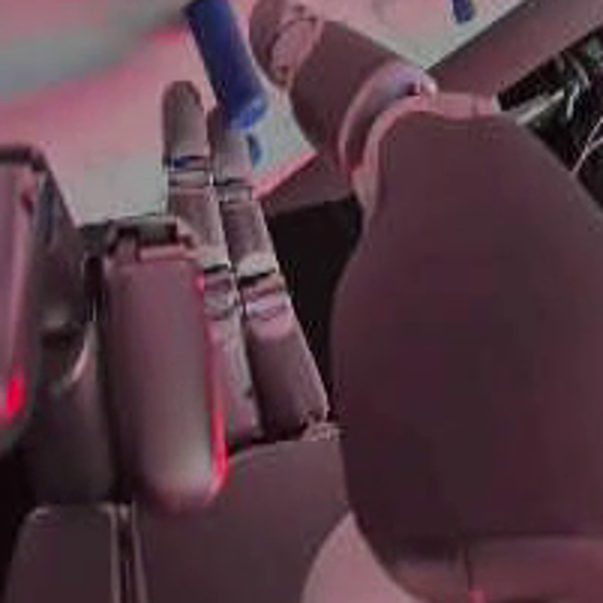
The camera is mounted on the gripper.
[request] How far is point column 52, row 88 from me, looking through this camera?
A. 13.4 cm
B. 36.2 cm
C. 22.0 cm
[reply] A.
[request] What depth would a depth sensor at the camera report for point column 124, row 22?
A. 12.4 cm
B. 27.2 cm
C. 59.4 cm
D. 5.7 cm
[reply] A.
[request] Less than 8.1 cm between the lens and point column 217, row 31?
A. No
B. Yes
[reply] A.
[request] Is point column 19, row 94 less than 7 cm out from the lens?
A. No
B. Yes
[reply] A.
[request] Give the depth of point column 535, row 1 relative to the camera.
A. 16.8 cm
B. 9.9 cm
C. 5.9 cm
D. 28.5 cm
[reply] D.
